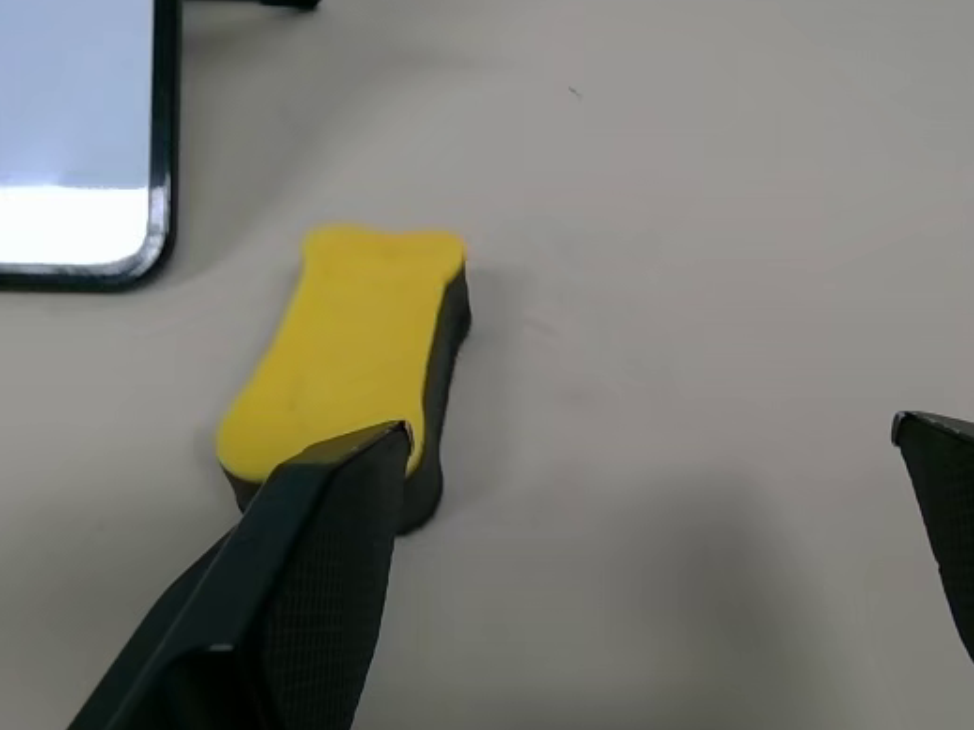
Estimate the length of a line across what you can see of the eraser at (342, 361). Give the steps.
True size ≈ 3.4 cm
Edge pixels: (266, 348), (449, 381)
Apparent size = √((449 − 266)² + (381 − 348)²) = 186 px
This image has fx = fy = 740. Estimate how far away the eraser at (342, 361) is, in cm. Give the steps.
Distance = focal length × true size / apparent size = 740 × 3.4 / 186 = 13.5 cm
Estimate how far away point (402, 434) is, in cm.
9.9
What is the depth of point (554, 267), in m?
0.175
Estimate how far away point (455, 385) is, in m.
0.151
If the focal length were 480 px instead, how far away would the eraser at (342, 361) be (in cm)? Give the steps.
Distance = focal length × true size / apparent size = 480 × 3.4 / 186 = 8.8 cm
